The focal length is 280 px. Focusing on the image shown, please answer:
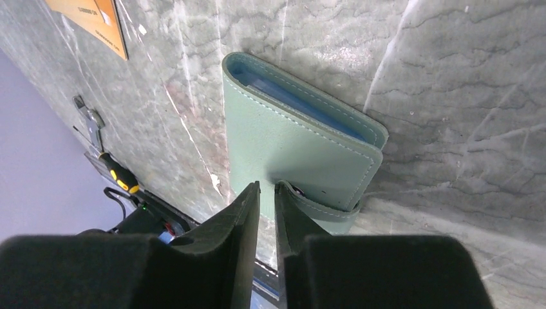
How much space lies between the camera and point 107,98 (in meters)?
0.289

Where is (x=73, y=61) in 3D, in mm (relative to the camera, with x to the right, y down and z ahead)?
(-209, -94, 282)

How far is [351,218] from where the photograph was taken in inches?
5.17

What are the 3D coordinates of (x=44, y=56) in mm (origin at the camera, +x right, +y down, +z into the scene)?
(-286, -119, 339)

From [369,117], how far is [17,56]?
0.574m

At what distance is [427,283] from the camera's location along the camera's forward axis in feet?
0.097

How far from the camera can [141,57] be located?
0.187 metres

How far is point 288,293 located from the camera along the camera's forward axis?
5.5cm

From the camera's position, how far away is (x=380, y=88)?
96 mm

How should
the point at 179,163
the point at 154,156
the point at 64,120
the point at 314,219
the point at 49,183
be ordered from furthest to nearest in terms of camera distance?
the point at 49,183 > the point at 64,120 > the point at 154,156 > the point at 179,163 > the point at 314,219

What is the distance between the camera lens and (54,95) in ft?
1.482

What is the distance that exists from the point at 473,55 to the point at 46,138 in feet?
2.429

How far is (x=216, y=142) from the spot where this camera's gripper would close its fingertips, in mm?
67

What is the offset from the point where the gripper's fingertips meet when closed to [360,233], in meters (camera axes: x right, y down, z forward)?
(0.053, 0.027, 0.010)

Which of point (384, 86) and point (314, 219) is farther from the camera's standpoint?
point (314, 219)

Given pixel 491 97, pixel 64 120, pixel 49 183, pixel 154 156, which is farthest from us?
pixel 49 183

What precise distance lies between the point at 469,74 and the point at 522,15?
0.67 inches

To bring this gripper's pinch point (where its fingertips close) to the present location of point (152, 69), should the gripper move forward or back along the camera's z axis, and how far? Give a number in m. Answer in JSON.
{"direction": "forward", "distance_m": 0.040}

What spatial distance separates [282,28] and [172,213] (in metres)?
0.404

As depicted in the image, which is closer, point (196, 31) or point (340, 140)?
point (340, 140)

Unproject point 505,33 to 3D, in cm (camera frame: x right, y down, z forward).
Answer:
(5.5, -2.9, 6.7)

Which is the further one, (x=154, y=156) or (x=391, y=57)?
(x=154, y=156)

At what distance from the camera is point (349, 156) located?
10.8 centimetres

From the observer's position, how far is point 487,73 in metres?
0.074

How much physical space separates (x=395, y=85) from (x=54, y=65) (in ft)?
1.327

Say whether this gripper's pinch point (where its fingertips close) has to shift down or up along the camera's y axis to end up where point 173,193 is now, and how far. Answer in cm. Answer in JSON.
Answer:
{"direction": "down", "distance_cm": 3.5}
